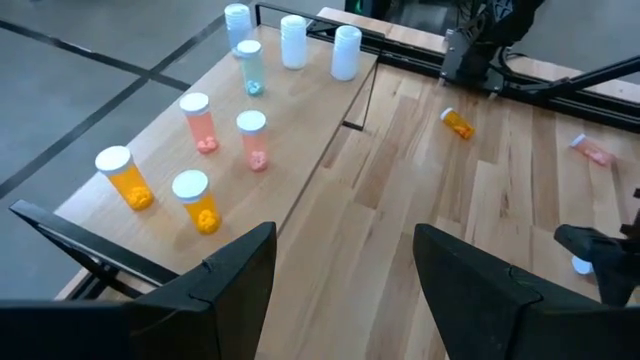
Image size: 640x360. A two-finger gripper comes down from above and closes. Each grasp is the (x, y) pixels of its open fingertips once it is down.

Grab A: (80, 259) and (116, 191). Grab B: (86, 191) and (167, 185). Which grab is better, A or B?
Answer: B

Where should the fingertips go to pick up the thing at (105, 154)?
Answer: [[101, 195], [154, 167]]

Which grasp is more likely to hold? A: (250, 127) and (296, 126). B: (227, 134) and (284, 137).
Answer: B

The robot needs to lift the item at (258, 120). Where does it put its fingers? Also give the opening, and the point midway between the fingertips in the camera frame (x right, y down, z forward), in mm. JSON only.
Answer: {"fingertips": [[230, 146], [278, 139]], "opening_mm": 46, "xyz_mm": [-65, -38, 316]}

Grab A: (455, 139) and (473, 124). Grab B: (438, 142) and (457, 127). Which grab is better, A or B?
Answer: A

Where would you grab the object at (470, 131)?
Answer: [[437, 114], [476, 136]]

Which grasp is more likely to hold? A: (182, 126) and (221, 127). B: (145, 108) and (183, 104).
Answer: A

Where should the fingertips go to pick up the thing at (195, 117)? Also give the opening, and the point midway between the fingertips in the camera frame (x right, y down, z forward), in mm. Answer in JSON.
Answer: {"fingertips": [[168, 129], [234, 121]], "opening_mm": 65, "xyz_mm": [-121, -58, 326]}

